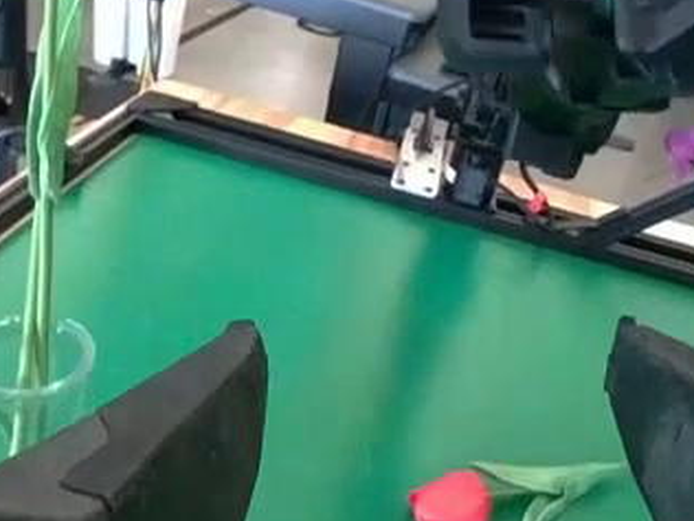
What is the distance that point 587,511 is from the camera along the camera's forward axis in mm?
445

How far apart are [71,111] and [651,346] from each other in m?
0.241

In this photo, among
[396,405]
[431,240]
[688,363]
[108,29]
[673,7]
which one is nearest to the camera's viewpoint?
[688,363]

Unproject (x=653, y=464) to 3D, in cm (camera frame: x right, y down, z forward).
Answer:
(4.0, 2.7, 9.2)

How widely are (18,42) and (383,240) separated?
2.086 metres

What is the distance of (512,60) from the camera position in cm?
23.6

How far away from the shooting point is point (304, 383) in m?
0.492

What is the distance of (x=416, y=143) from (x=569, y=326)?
0.322 m

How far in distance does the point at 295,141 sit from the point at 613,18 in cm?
58.1

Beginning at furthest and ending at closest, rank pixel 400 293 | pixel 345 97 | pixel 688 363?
1. pixel 345 97
2. pixel 400 293
3. pixel 688 363

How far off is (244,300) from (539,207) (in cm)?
34.7

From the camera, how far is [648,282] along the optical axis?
2.385 feet

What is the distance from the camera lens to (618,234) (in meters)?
0.733

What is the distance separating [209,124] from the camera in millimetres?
802

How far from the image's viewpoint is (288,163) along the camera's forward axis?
761mm

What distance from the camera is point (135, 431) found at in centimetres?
7.1

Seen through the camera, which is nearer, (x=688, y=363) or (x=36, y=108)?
(x=688, y=363)

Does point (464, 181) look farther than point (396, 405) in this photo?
Yes

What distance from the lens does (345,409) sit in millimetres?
479

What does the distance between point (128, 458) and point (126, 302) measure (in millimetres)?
480

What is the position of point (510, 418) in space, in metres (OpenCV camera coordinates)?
(0.117, 0.112, 0.506)

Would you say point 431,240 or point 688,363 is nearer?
point 688,363

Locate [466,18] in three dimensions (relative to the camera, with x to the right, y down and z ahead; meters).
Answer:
(0.040, -0.080, 0.231)
